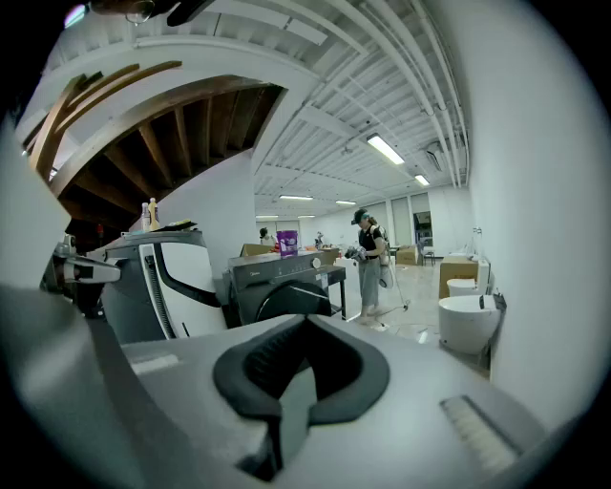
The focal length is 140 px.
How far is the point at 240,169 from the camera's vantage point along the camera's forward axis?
2016 millimetres

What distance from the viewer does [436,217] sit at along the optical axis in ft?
12.494

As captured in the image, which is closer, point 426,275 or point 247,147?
point 247,147

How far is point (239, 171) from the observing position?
2012 millimetres

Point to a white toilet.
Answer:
[462, 320]

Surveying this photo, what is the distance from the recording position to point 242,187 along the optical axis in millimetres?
2090

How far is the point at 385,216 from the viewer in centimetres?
505.9

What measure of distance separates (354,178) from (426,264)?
3680 mm

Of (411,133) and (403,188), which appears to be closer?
(411,133)

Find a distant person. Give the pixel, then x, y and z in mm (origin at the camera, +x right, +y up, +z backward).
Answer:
[369, 262], at (836, -236, -1795)

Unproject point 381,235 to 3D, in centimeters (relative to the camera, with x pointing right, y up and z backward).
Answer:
(95.0, 11.2, -170.1)

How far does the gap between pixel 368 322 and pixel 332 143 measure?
297.5 cm

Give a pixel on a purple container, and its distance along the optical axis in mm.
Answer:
[287, 238], 1034 mm

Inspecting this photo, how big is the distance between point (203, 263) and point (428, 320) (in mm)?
2514

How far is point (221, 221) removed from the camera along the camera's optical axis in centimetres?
192.0

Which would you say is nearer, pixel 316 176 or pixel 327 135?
pixel 327 135

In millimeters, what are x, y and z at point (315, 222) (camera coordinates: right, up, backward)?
(351, 848, -5450)

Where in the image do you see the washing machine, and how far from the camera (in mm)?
[283, 286], 780 mm

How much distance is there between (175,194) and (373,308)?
3.350 metres

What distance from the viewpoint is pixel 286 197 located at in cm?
432.2

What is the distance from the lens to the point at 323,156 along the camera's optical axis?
2687 mm
